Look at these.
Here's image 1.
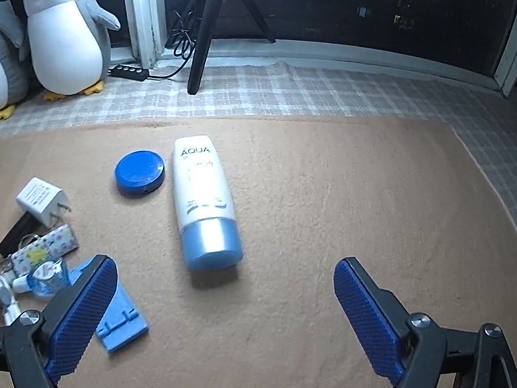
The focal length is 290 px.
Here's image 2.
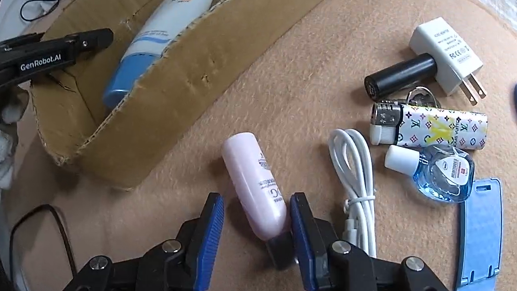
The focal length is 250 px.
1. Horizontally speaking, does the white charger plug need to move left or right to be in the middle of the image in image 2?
left
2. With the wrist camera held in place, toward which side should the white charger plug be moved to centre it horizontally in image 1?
right
